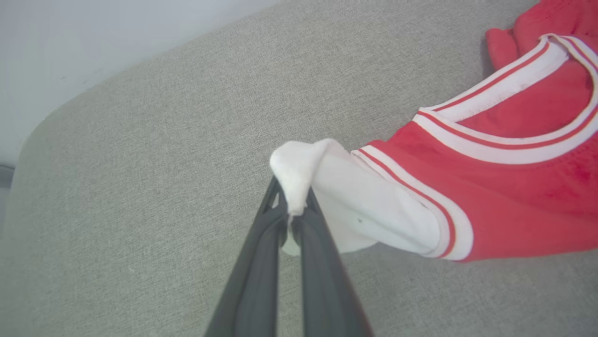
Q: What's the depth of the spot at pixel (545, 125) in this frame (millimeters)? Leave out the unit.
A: 170
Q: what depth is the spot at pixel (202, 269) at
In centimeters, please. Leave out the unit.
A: 18.3
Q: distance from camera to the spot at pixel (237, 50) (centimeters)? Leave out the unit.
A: 28.1
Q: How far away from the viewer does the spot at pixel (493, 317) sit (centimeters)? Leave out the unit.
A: 15.2
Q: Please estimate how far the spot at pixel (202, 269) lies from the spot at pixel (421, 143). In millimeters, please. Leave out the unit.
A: 206
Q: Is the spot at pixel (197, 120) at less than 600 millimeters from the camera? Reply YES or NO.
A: YES.
